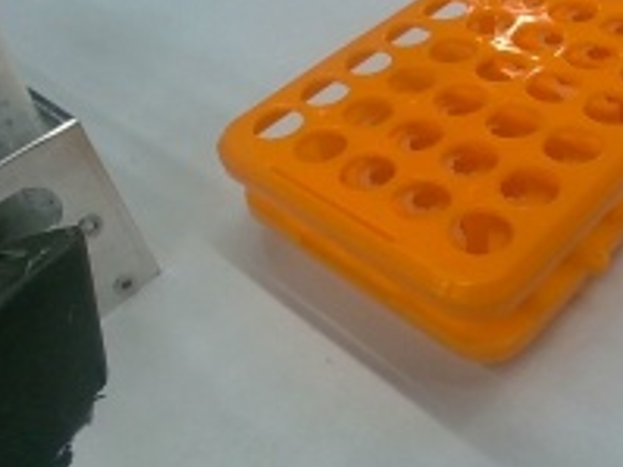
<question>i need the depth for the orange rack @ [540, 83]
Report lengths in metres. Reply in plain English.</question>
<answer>From the viewpoint of this photo, the orange rack @ [540, 83] is 0.230 metres away.</answer>
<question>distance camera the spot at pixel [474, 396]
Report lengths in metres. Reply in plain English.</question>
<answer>In camera coordinates, the spot at pixel [474, 396] has a depth of 0.204 metres.</answer>
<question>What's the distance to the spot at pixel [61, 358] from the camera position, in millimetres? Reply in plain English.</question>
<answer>The spot at pixel [61, 358] sits 73 millimetres from the camera.</answer>
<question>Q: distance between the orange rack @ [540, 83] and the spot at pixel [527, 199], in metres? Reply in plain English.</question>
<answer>Straight-line distance, the orange rack @ [540, 83] to the spot at pixel [527, 199]: 0.051 metres.</answer>
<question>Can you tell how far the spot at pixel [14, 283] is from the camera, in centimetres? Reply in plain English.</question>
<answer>The spot at pixel [14, 283] appears at a camera distance of 6.7 centimetres.</answer>
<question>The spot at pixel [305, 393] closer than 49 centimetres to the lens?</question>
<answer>Yes</answer>
